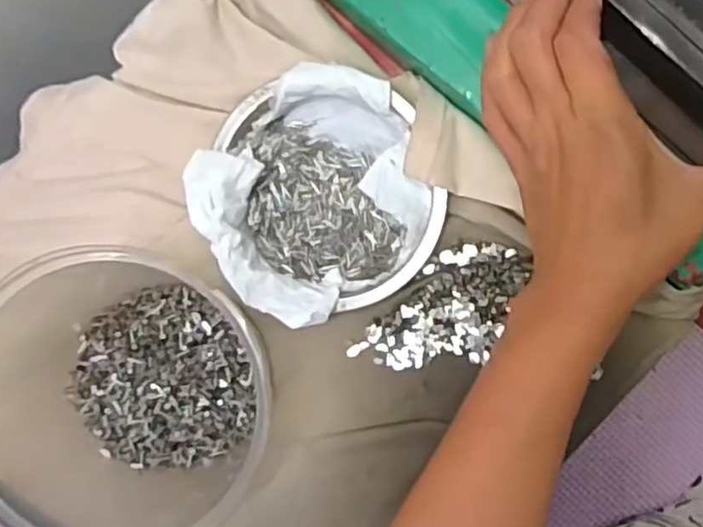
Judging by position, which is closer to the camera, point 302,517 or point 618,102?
point 618,102

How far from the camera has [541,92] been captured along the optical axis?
26.5 cm

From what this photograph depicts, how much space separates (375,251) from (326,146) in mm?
65

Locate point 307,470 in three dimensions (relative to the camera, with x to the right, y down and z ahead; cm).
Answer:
(-2.2, 11.7, 39.2)

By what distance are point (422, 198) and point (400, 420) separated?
0.409 feet

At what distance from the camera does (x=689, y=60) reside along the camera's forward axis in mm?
252

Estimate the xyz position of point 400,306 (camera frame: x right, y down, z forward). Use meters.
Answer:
(0.029, 0.024, 0.373)

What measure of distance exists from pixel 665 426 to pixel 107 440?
0.31 metres

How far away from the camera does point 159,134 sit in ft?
1.31

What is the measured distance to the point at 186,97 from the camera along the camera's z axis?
0.39 m

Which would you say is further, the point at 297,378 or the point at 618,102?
the point at 297,378

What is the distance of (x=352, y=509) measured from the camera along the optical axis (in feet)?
1.27

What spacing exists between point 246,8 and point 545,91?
0.626ft

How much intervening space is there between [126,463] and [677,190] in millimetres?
315

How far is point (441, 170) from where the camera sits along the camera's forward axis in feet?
1.13

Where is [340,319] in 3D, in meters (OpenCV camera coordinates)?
(-0.004, 0.031, 0.379)

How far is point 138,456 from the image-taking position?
0.39 metres

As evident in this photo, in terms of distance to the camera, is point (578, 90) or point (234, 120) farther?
point (234, 120)

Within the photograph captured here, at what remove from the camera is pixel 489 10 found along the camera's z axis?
31.1 centimetres

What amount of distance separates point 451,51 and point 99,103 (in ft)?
0.68

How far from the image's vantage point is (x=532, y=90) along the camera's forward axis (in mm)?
269
